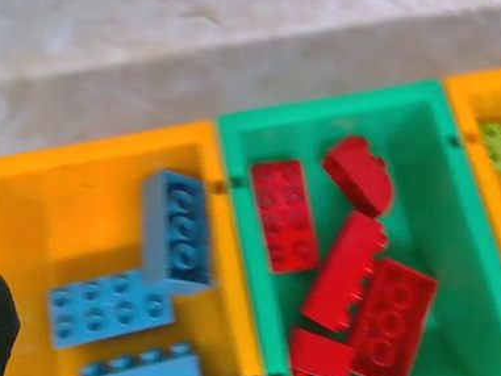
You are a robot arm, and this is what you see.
To bring the red lego at (387, 334) toward the light blue lego at (112, 305), should the gripper drag it leftward in the image? Answer: yes
If a pointer landed on the light blue lego at (112, 305) when it was meant for the red lego at (387, 334), which direction would correct it, left or right? Answer: right
